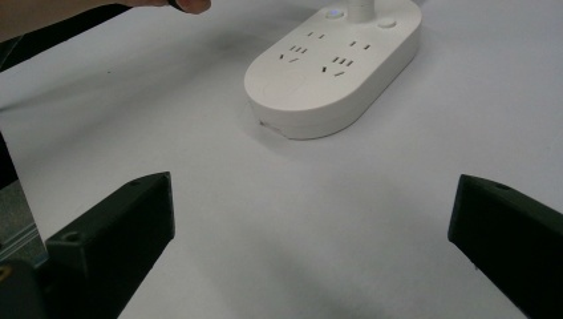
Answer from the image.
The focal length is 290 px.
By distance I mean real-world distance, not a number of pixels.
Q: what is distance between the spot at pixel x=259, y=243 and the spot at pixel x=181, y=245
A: I'd say 5.3 centimetres.
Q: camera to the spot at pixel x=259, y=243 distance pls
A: Its depth is about 17.6 centimetres.
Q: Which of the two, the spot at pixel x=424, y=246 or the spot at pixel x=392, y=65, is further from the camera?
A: It's the spot at pixel x=392, y=65.
